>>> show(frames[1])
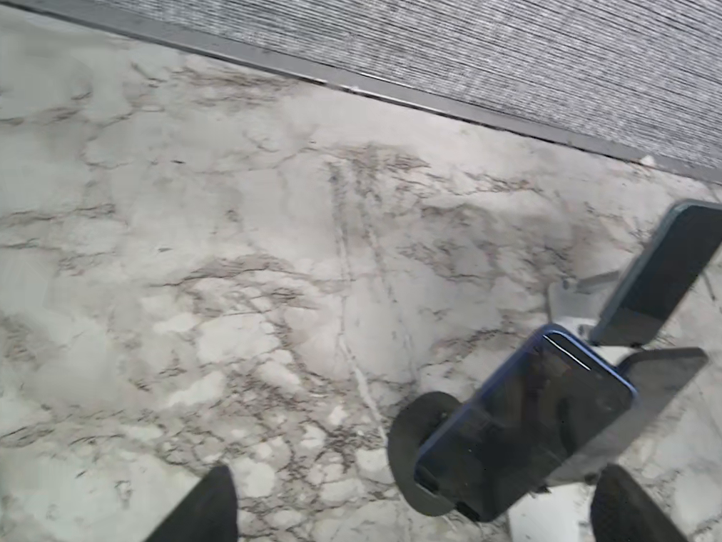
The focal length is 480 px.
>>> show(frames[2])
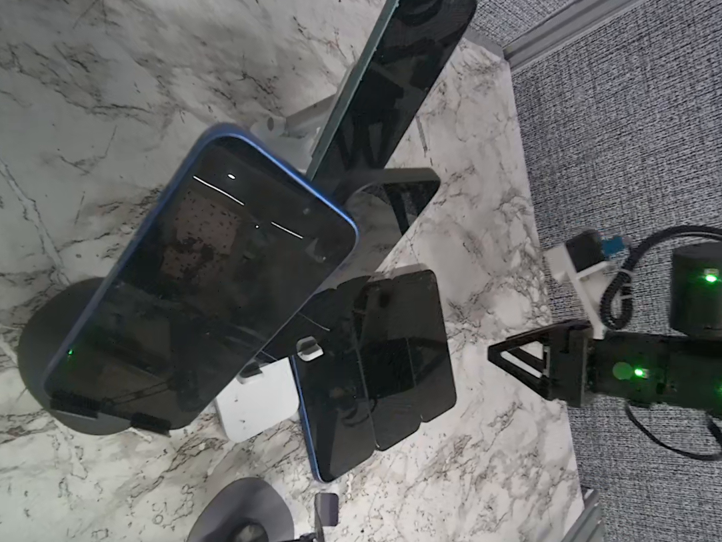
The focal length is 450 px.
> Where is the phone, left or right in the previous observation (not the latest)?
right
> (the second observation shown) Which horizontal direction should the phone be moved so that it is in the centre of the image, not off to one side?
right
